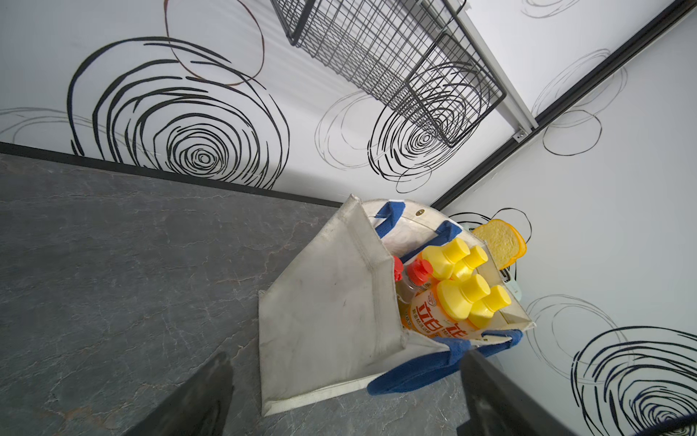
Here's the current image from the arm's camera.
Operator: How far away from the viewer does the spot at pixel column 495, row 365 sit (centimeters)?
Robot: 67.4 cm
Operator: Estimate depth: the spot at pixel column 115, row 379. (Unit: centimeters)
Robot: 24.6 cm
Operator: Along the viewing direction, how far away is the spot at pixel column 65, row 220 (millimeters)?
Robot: 293 mm
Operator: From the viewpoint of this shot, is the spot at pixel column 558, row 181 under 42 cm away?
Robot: no
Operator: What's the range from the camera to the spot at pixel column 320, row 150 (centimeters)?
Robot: 53.7 cm
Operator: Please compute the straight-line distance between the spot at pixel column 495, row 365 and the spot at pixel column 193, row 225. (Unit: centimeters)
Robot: 80.6 cm
